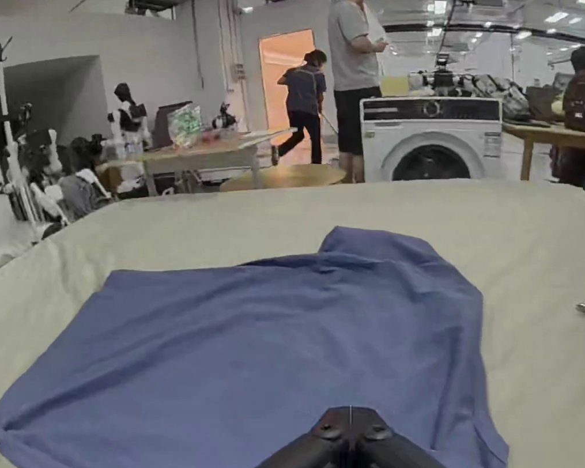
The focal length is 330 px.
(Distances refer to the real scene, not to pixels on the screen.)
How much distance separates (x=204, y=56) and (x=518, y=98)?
5.909 meters

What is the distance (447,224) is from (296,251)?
32.7 cm

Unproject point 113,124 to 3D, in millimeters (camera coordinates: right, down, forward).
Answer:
(-2136, -1307, 3432)

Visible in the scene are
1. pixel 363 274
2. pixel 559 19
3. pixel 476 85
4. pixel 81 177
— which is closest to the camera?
pixel 363 274

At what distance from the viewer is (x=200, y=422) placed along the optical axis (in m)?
0.283

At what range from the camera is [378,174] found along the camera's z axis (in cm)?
137.7

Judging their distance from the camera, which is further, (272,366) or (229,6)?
(229,6)

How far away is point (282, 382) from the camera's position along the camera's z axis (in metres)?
0.318

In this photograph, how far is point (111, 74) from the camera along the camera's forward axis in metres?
4.349

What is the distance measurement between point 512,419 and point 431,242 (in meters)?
0.399

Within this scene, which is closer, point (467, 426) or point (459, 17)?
point (467, 426)

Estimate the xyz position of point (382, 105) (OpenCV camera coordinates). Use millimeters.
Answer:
(352, -536, 1257)

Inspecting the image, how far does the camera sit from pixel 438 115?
1.177 m

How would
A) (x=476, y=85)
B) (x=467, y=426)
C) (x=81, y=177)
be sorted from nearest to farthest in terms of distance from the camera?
(x=467, y=426) < (x=476, y=85) < (x=81, y=177)

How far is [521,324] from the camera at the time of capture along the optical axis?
12.87 inches

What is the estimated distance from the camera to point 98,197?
217.0 cm

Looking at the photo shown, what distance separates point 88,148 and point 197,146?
3670 millimetres

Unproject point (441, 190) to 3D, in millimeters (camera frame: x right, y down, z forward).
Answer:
(435, -137, 899)

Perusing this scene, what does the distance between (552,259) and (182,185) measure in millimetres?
4278

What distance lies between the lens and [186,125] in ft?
4.550

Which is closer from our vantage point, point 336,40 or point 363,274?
point 363,274

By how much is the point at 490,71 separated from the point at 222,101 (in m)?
5.921

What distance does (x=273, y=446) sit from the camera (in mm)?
247
